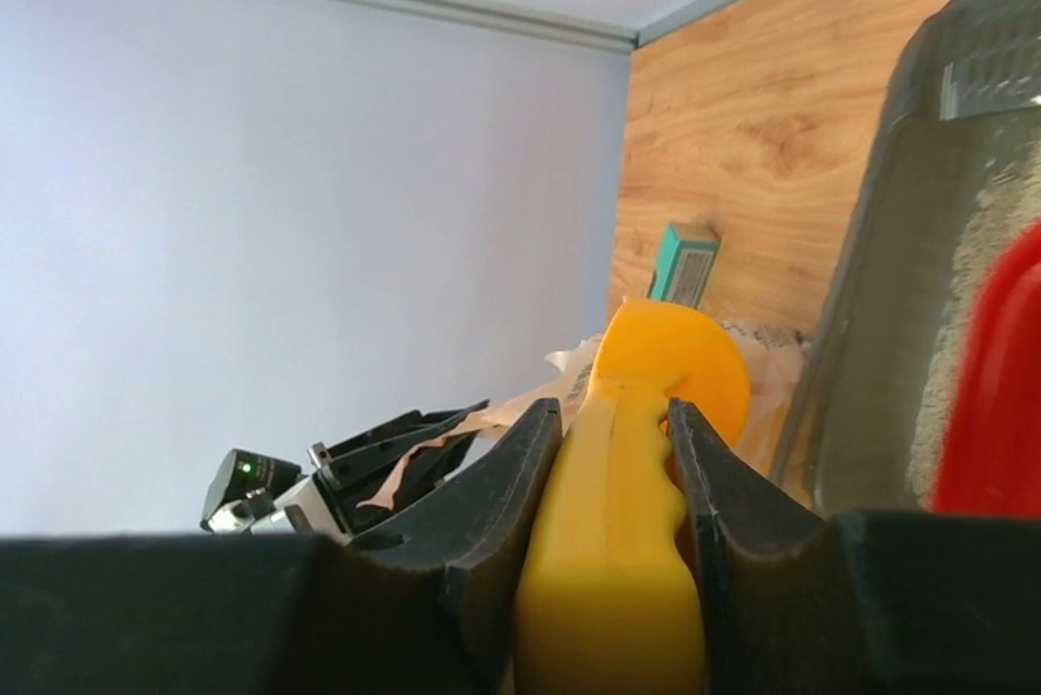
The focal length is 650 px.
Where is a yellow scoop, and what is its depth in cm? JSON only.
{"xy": [606, 596], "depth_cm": 7.7}
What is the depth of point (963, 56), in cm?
32.0
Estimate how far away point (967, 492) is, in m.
0.122
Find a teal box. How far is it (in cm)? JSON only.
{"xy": [690, 243], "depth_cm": 68.2}
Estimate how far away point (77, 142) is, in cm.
80.2
